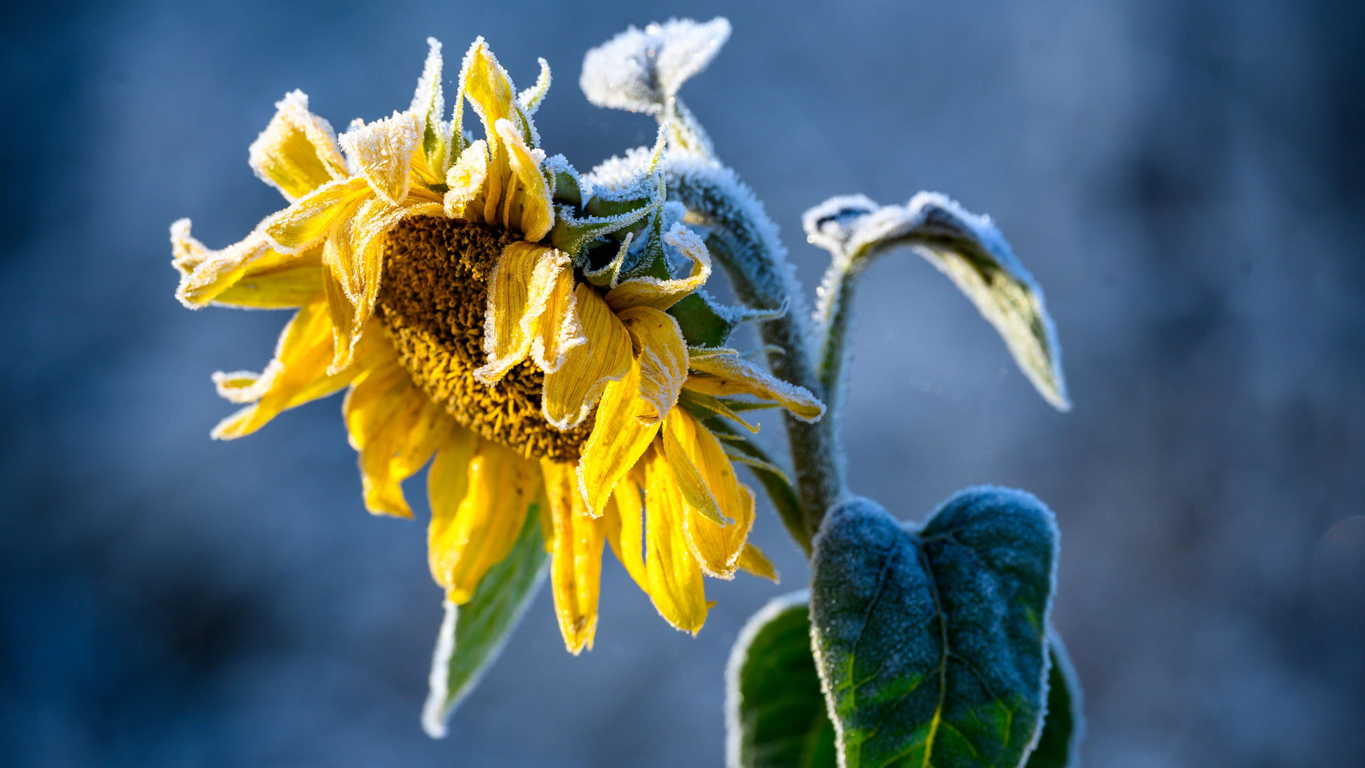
- For a two-finger grasp, how wide is the bent stem at [766, 292]? Measure in cm. Just the number.
= 1.1
- Estimate the physical length of the drooping sunflower head from the picture. Measure in cm. Just the number.
= 13.9
- The drooping sunflower head — depth? Measure in cm. Just the number.
= 25.5
- Work out how far the bent stem at [766, 292] is from the camera's viewpoint. Measure in cm. Just the number.
= 29.0
